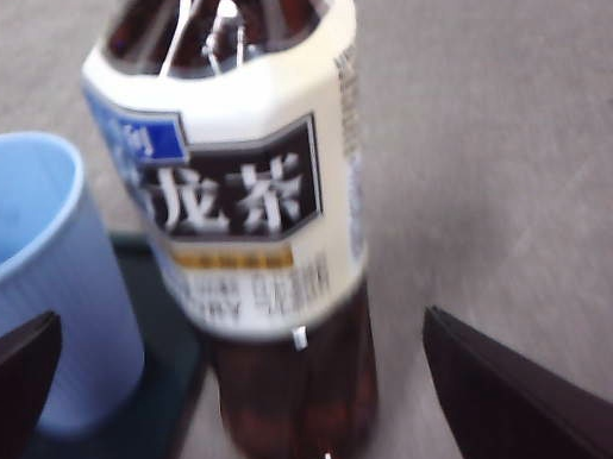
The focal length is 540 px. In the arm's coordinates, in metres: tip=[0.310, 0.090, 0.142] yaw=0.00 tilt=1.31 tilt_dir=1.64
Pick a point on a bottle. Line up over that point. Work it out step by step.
Bottle: pixel (244, 200)
Going straight down, the gripper lands at: (246, 326)
Gap right in the image ≈ 0.008 m
Gap up in the image ≈ 0.002 m
Image right, in the arm's axes = (cos(yaw), sin(yaw)) = (cos(0.00), sin(0.00)) = (1.000, 0.000)
Image up, in the arm's axes = (-sin(yaw), cos(yaw)) = (0.000, 1.000)
Move = gap right × image right + gap up × image up = 0.008 × (1.000, 0.000) + 0.002 × (0.000, 1.000) = (0.008, 0.002) m
New position = tip + move = (0.310, 0.090) + (0.008, 0.002) = (0.318, 0.092) m
Distance to move = √(0.008² + 0.002²) = 0.008 m
Lined up before the move (within 0.02 m)? 0.008 < 0.02, so yes
